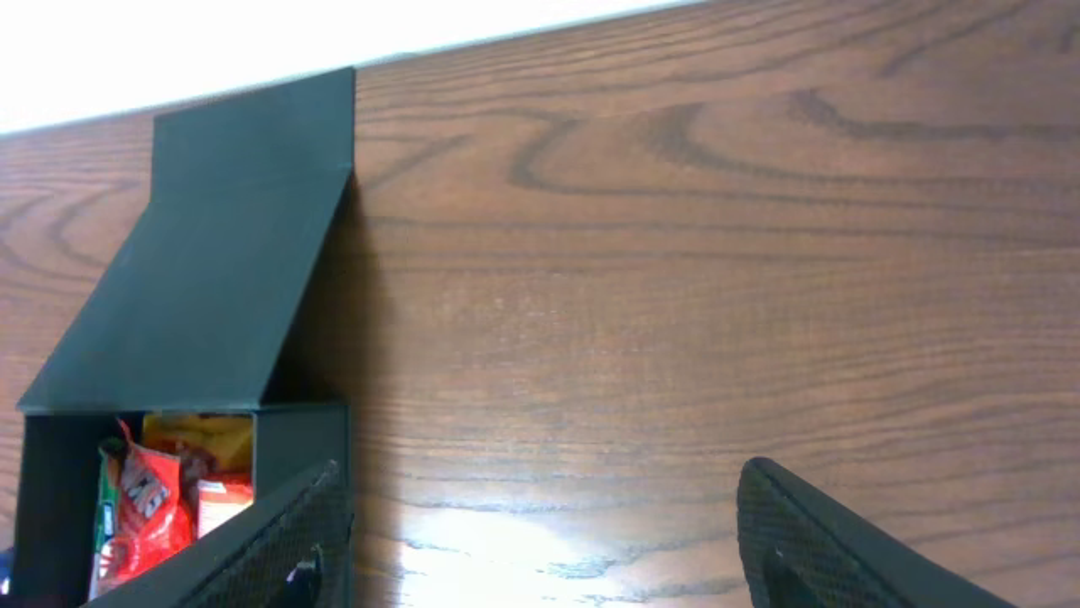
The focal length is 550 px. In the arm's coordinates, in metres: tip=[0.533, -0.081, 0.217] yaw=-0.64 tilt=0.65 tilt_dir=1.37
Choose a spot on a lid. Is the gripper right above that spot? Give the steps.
Lid: pixel (171, 343)
Spot straight below the gripper: (660, 420)
Error right in the picture ≈ -0.295 m
Error up in the picture ≈ 0.043 m
Picture right, in the arm's axes = (cos(yaw), sin(yaw)) = (cos(-0.64), sin(-0.64)) = (0.802, -0.597)
Picture up, in the arm's axes = (-sin(yaw), cos(yaw)) = (0.597, 0.802)
Move = error right × picture right + error up × picture up = -0.295 × (0.802, -0.597) + 0.043 × (0.597, 0.802) = (-0.211, 0.211) m
New position = tip + move = (0.533, -0.081) + (-0.211, 0.211) = (0.322, 0.130) m
Distance to move = √((-0.211)² + 0.211²) = 0.298 m
Lined up (within 0.02 m)? 0.298 ≥ 0.02, so no
